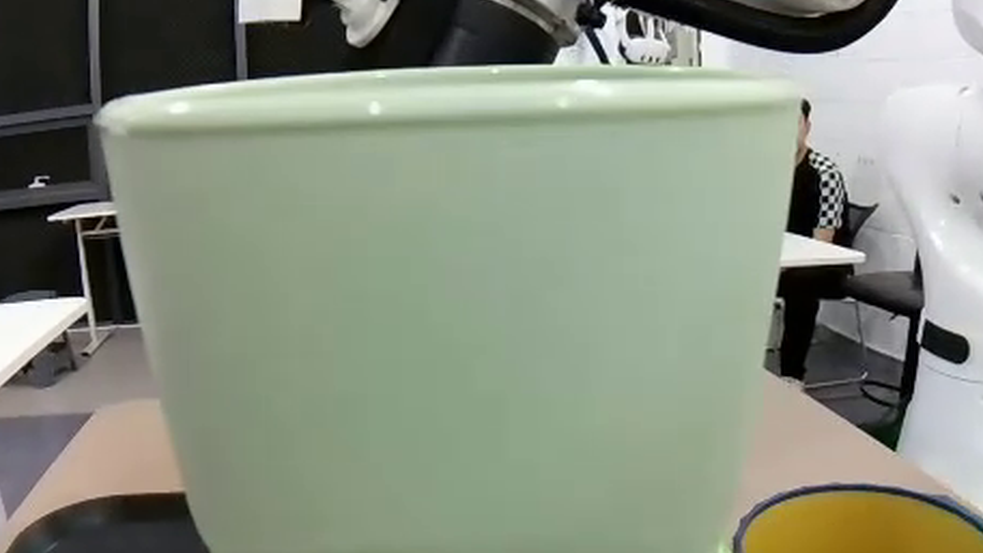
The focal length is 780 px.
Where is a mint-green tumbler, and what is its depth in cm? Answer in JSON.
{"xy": [454, 306], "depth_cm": 6.3}
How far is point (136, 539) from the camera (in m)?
0.41
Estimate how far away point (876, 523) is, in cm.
20.5
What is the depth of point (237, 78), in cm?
435.2
